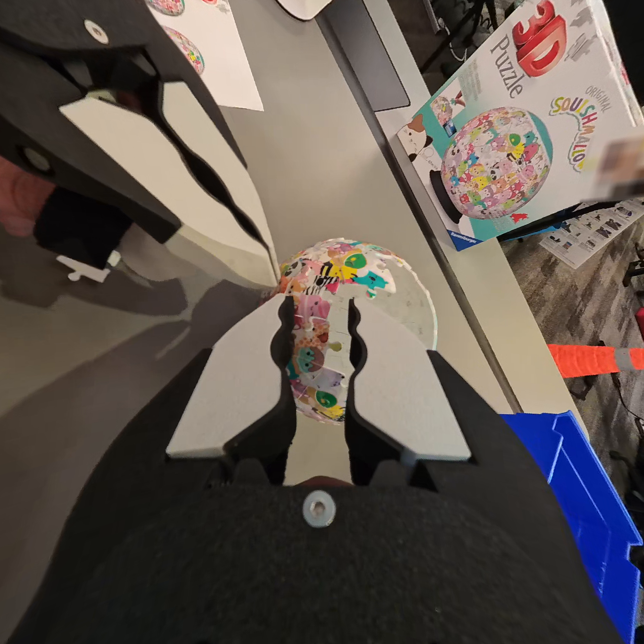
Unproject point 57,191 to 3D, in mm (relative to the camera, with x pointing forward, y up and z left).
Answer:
(89, 43, 87)

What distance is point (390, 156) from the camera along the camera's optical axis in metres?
0.367

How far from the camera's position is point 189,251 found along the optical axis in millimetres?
108

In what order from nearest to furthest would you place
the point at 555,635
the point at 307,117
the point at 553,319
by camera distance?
1. the point at 555,635
2. the point at 307,117
3. the point at 553,319

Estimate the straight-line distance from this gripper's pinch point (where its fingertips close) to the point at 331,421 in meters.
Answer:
0.074

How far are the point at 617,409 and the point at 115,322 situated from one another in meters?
3.519

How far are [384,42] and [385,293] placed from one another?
1.568 ft

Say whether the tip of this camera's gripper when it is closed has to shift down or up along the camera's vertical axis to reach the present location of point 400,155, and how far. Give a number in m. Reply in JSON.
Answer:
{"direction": "up", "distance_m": 0.223}

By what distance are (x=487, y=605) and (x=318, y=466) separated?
0.228m

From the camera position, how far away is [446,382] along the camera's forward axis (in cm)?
8.1

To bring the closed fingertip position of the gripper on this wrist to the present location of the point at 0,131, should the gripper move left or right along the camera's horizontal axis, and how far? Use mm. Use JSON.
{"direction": "left", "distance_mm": 81}

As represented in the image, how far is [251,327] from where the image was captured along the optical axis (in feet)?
0.338

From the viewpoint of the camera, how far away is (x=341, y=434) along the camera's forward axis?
26.4 centimetres

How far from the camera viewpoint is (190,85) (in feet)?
0.386

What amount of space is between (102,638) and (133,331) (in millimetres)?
194

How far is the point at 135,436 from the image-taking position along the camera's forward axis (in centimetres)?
6.5

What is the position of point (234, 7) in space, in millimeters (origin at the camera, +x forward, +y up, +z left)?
(281, 327, 90)

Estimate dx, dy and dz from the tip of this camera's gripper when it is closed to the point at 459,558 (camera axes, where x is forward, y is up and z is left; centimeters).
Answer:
(-10.0, -4.8, -2.2)

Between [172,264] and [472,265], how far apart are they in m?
0.432

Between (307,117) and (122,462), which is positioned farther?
(307,117)

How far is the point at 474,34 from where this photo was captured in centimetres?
202.6

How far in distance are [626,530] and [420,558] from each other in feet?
1.604

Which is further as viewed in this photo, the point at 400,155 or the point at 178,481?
the point at 400,155

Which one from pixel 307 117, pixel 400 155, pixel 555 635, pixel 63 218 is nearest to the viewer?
pixel 555 635

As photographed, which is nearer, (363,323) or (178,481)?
(178,481)

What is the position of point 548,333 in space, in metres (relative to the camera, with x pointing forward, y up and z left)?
(1.939, -0.081, -1.628)

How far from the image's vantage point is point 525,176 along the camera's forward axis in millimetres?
308
